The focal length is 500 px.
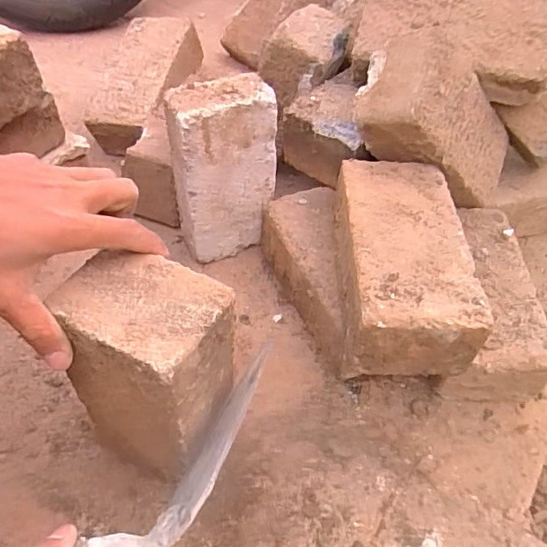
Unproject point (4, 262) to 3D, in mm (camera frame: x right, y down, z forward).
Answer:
(-152, -6, 284)

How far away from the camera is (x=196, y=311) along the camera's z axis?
1.037ft

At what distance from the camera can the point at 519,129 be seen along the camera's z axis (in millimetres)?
583

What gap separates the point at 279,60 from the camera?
1.966ft

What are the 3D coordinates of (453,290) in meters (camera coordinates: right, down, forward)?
(0.144, 0.014, 0.402)

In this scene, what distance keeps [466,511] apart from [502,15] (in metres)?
0.49

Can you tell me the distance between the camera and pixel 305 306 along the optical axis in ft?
1.79

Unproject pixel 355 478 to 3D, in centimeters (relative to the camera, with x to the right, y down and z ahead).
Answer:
(7.5, 18.8, 45.9)

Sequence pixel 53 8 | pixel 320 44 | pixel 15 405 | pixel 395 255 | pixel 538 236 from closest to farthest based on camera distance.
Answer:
pixel 395 255 → pixel 15 405 → pixel 320 44 → pixel 538 236 → pixel 53 8

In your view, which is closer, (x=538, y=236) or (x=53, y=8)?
(x=538, y=236)

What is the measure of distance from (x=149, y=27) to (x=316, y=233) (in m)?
0.46

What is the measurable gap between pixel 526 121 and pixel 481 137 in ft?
0.25

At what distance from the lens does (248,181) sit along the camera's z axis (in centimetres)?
56.2

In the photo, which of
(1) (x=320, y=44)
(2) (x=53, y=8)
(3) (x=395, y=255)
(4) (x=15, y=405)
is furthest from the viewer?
(2) (x=53, y=8)

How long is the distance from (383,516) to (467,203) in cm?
34.5

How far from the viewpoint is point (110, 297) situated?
321 mm

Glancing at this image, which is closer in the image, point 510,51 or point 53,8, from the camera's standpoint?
point 510,51

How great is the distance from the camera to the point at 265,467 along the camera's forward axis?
1.520 feet

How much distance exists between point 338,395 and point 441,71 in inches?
12.89

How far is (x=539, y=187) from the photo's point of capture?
2.037ft

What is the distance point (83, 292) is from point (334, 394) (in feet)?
0.95

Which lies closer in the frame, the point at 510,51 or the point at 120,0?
the point at 510,51

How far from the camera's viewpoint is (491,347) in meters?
0.46
